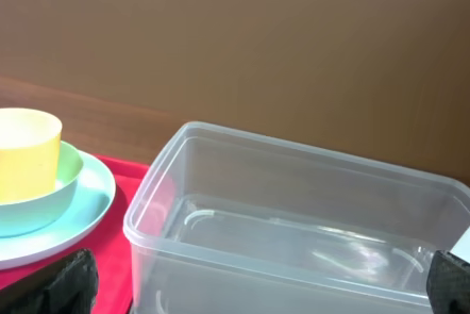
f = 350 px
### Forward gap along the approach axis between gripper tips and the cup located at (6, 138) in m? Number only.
0.201

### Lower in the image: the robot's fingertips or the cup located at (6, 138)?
the robot's fingertips

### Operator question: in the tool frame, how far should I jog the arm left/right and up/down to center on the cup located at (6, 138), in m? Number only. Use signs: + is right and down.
-0.227, 0.054

